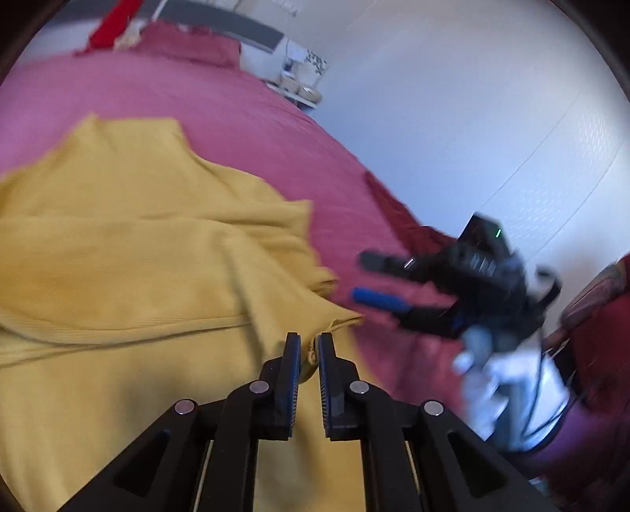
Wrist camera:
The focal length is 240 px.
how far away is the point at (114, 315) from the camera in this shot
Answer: 11cm.
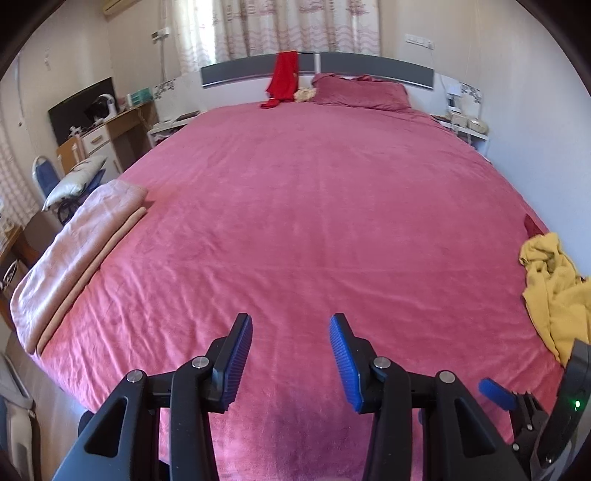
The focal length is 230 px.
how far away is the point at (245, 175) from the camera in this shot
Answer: 52cm.
